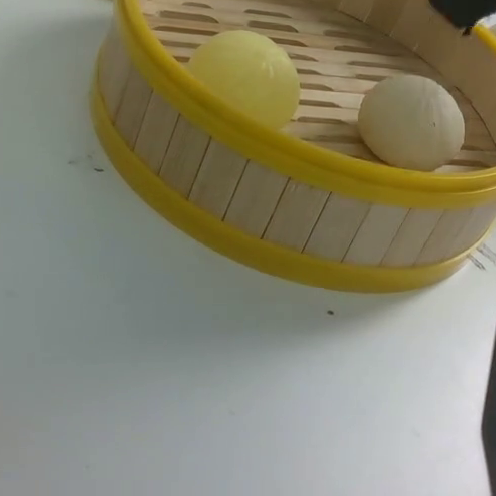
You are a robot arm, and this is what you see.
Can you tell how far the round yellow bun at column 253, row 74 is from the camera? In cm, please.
40.6 cm
